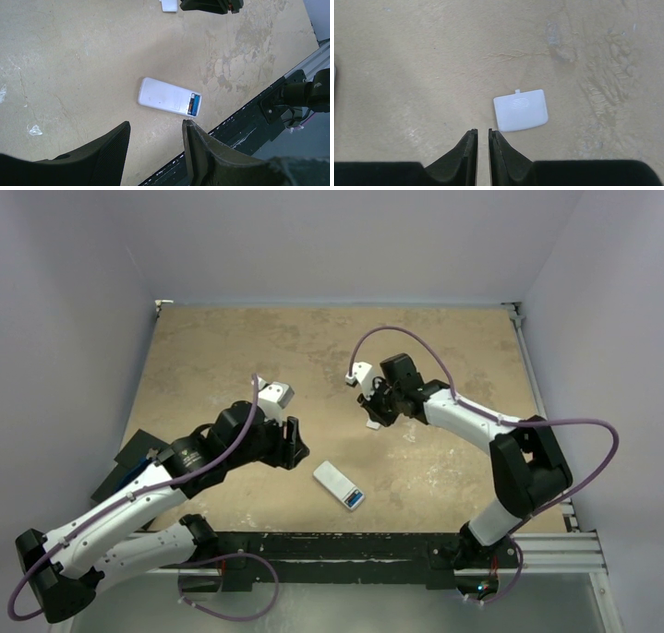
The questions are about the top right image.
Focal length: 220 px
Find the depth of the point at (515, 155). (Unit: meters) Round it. 0.09
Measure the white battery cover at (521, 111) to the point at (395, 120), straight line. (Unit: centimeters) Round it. 12
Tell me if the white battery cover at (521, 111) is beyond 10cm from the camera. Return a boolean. true
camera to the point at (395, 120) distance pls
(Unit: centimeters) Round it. 20
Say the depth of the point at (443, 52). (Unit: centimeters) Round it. 20
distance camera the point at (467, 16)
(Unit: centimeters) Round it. 20
